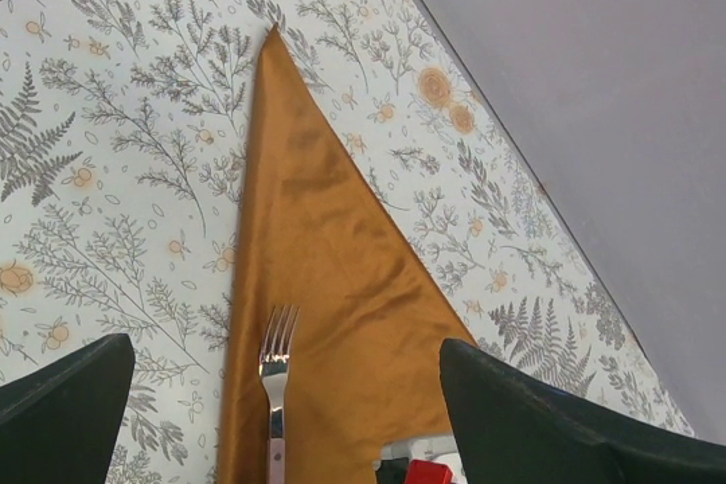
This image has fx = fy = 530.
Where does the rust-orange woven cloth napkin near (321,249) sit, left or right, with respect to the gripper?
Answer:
Right
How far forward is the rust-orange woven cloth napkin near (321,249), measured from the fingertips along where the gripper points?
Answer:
0.217 m
